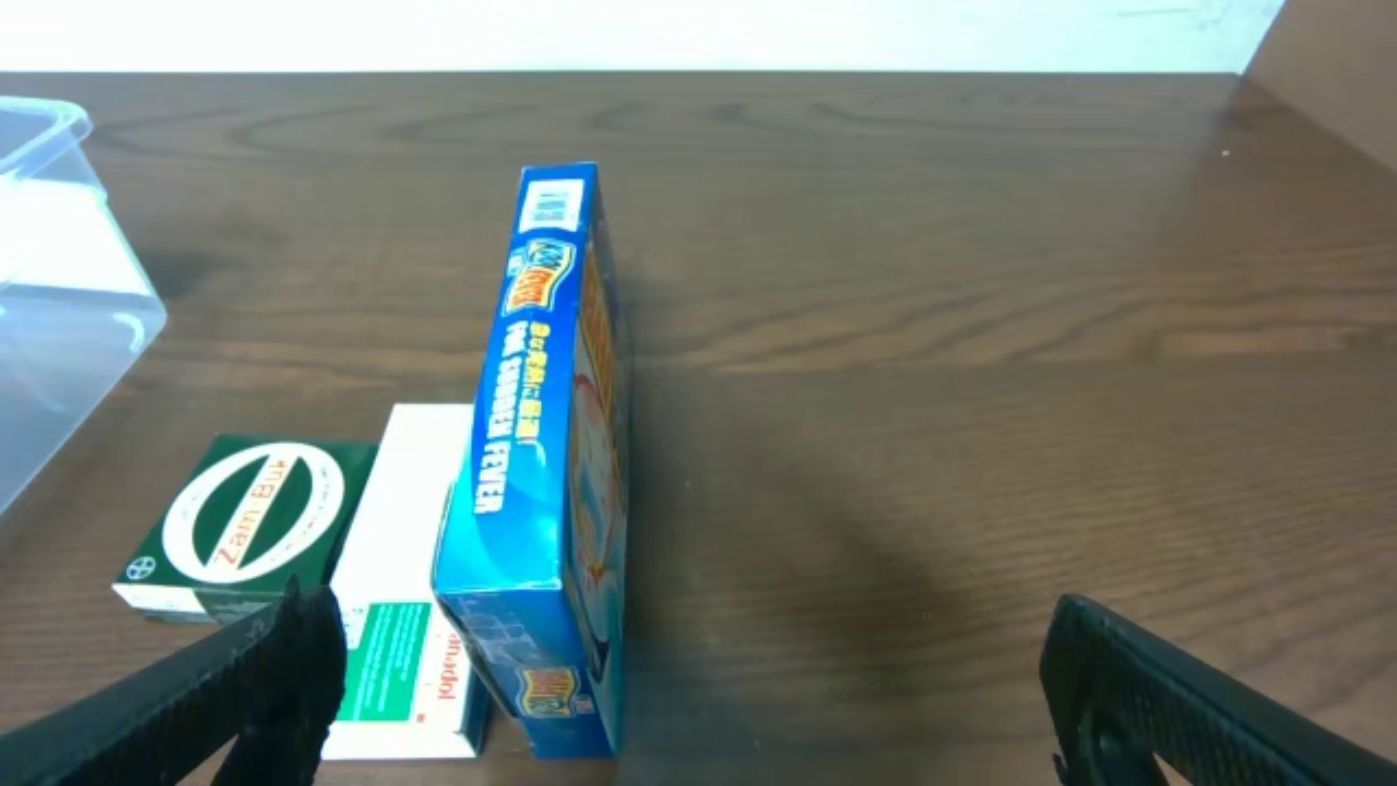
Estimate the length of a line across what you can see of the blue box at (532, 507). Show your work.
Real span ≈ 17.8 cm
Edge pixels: (525, 727), (543, 166)
Span in the image = √((543 − 525)² + (727 − 166)²) = 561 px
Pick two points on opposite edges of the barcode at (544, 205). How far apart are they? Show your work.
Real span ≈ 1.9 cm
Edge pixels: (522, 205), (581, 205)
Span in the image = 581 − 522 = 59 px
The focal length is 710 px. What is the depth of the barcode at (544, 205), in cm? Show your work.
Distance from the camera = focal length × real span ÷ span in the image = 710 × 1.9 ÷ 59 = 22.9 cm
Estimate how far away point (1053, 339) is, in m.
0.349
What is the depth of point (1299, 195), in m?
0.462
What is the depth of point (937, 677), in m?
0.229
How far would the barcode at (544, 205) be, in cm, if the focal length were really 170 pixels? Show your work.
Distance from the camera = focal length × real span ÷ span in the image = 170 × 1.9 ÷ 59 = 5.5 cm
